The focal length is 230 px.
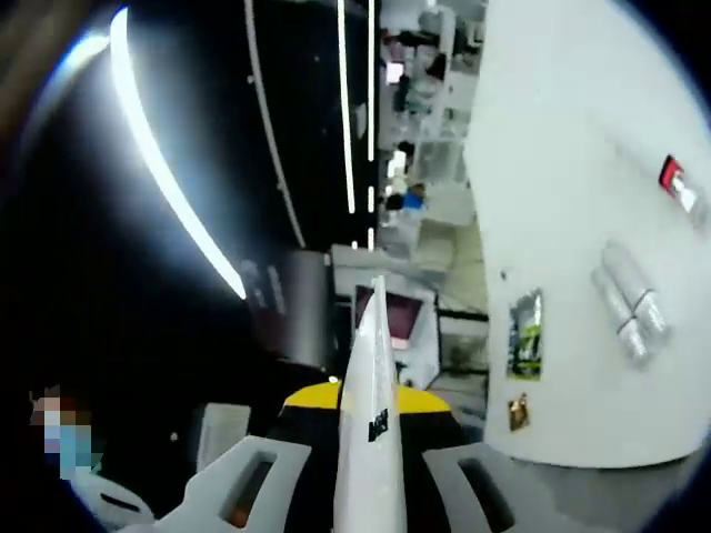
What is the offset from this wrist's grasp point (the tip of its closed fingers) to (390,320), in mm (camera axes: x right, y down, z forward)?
(57, 92, 664)

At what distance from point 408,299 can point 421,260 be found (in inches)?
122.06

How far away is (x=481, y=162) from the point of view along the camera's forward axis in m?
0.686

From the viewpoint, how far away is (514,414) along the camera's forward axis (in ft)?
0.989

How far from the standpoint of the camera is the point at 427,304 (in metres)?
0.687

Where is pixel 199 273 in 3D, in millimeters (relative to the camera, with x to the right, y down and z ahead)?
(-1822, -36, 2027)

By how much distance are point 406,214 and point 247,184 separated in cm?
216.5

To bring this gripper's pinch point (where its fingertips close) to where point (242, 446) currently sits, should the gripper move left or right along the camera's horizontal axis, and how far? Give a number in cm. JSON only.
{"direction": "left", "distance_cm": 5.0}

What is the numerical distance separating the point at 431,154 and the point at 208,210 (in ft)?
7.531

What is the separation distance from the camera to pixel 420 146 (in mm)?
1630

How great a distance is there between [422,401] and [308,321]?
0.733m

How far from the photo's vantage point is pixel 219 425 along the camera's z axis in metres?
1.667

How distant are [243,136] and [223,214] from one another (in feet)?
3.195

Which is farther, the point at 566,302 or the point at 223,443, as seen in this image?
the point at 223,443

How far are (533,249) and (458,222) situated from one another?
272.3cm

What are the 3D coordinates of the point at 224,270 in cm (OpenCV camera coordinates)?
(-136.5, -6.3, 190.7)

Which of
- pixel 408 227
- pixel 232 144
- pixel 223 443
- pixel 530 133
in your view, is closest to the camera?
pixel 530 133

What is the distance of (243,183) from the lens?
95.49 inches

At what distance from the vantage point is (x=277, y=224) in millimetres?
3289

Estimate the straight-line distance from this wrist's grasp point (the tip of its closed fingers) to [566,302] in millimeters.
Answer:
294

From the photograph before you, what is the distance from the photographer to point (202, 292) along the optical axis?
2.080 m

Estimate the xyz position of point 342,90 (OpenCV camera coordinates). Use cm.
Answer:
(-53.6, -360.4, 346.6)

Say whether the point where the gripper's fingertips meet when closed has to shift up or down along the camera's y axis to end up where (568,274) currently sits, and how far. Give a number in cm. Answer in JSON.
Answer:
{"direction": "up", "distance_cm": 5.9}

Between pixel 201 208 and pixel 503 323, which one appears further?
pixel 201 208

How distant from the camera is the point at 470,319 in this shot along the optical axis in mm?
835

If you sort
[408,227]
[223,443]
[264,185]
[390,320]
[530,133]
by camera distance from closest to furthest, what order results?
[530,133]
[390,320]
[223,443]
[264,185]
[408,227]
